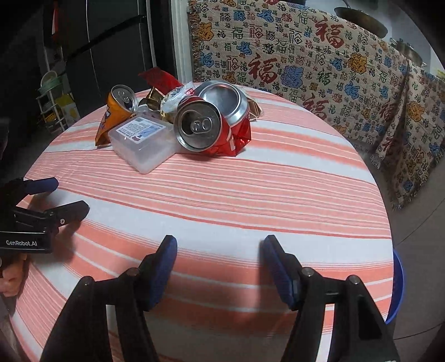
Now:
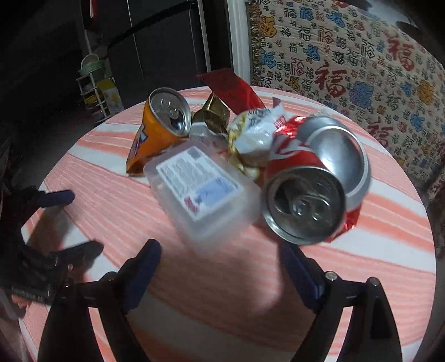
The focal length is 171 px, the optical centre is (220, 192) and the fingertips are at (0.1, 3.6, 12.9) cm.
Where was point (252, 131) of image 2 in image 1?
[171, 99]
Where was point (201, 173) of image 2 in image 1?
[142, 126]
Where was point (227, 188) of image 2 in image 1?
[156, 128]
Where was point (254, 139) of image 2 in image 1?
[173, 103]
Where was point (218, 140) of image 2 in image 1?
[155, 114]
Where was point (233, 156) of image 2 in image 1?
[163, 118]
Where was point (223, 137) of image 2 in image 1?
[158, 112]
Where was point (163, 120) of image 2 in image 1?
[120, 103]
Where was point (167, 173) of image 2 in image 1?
[122, 130]
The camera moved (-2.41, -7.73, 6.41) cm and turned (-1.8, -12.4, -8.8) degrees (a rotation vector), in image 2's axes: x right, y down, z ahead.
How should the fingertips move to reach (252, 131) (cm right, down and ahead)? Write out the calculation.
Match in image 1: (171, 99)
Lens distortion: too large to triangulate
Depth by eye ~ 11.9 cm
Right of the camera ~ 2.4 cm
Down from the camera ~ -4.5 cm
Offset = (right, down, depth) - fingertips = (2.4, -4.5, 11.9) - (0.1, 3.6, 12.9) = (2.3, -8.1, -1.0) cm
Between the fingers? no
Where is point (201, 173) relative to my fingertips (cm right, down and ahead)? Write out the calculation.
Match in image 1: (142, 126)
Lens distortion: too large to triangulate
Depth by eye ~ 12.0 cm
Right of the camera = (x - centre x) * depth / focal length = (201 - 220) * 12.0 / 171 = -1.3 cm
Down from the camera = (y - centre y) * depth / focal length = (173 - 192) * 12.0 / 171 = -1.3 cm
Offset = (right, down, depth) - fingertips = (-1.3, -1.3, 12.0) - (0.1, 3.6, 12.9) = (-1.4, -4.9, -0.9) cm
Between the fingers? no
